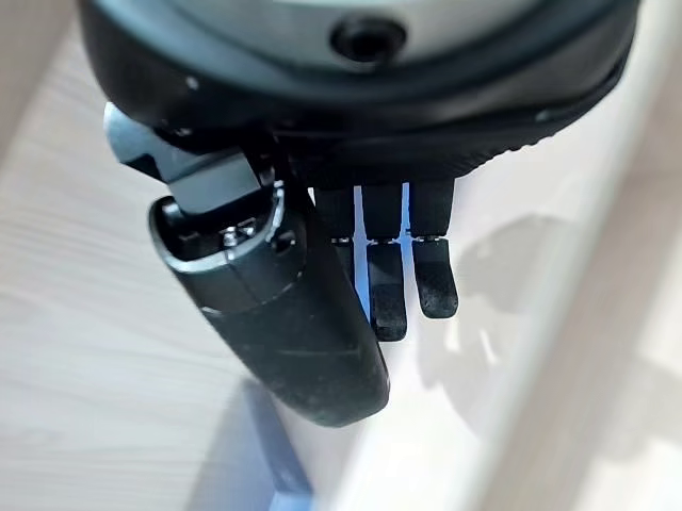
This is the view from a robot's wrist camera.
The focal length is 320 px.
farthest of point (195, 254) and point (285, 450) ... Point (285, 450).
point (120, 483) distance from lens ... 38.7 cm.
point (176, 355) range from camera ... 39.6 cm.
Euclidean distance point (195, 254) to point (318, 319) ... 2.9 cm.
less depth (point (318, 319) vs point (15, 348)) ... Point (318, 319).
point (285, 450) / point (15, 348) distance ... 29.9 cm.
point (342, 480) depth from viewpoint ... 24.1 cm.
d(point (342, 480), point (120, 483)) ... 32.2 cm.
